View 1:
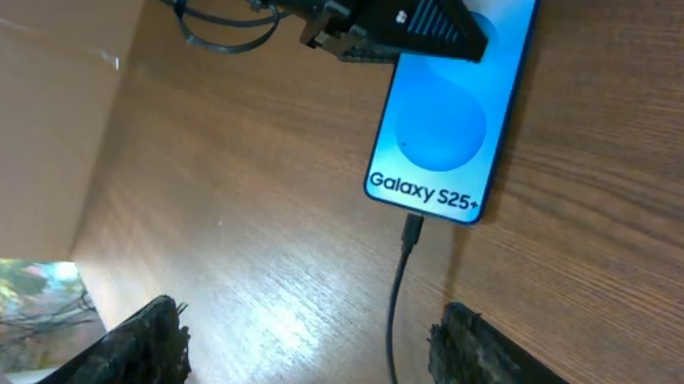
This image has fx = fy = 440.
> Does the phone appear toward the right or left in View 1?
right
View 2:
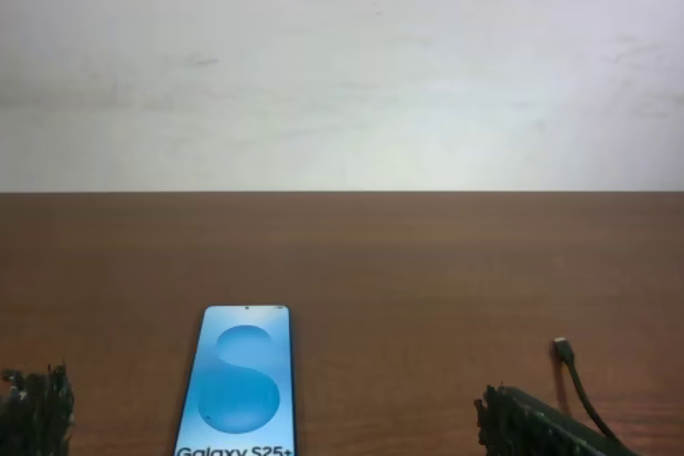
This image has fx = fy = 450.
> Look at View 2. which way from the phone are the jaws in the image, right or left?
right
